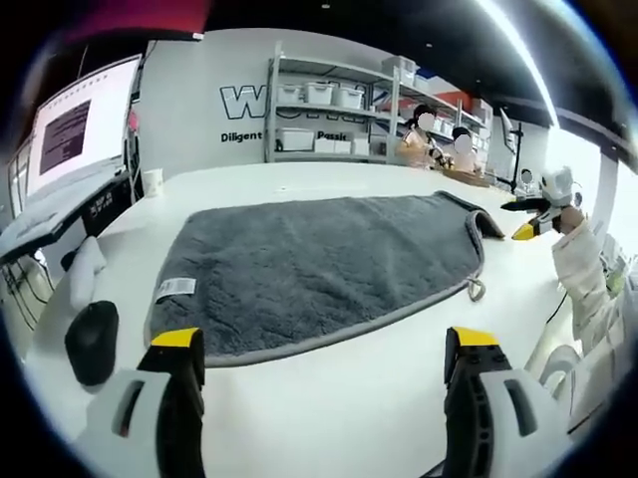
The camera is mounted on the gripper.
Q: Now find how far the white table seen at column 329, row 408 is from the white label seen at column 174, row 288. Round it. Tell me briefly.
A: They're about 19 cm apart.
Q: Please report how much more distance separates the camera from the grey towel seen at column 319, row 259 than from the white label seen at column 174, row 288. Round it. Tell me briefly.
A: Close to 8 cm.
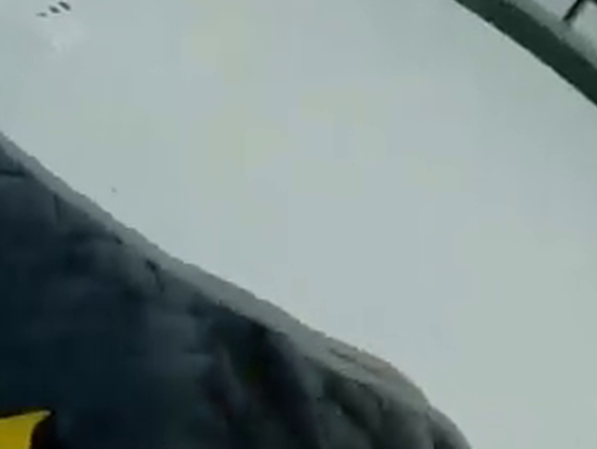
Q: Now find how far point column 475, row 228 is from point column 311, row 396. Round it. Tell me briefly.
A: They're about 18 cm apart.
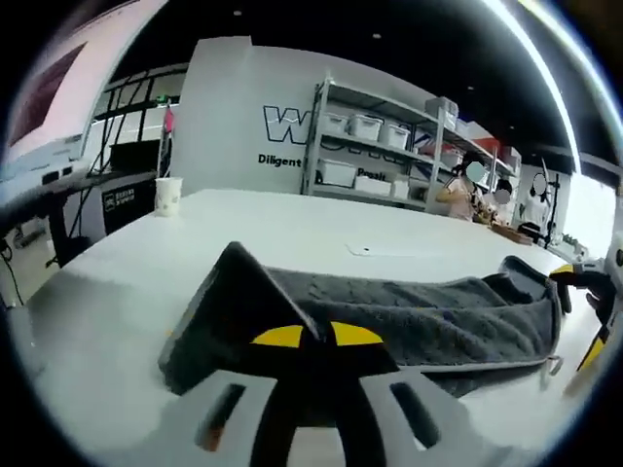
Q: Now find how far the white wall panel seen at column 243, row 107 is from point column 450, row 337. Round it. Tell me briefly.
A: They're about 270 cm apart.
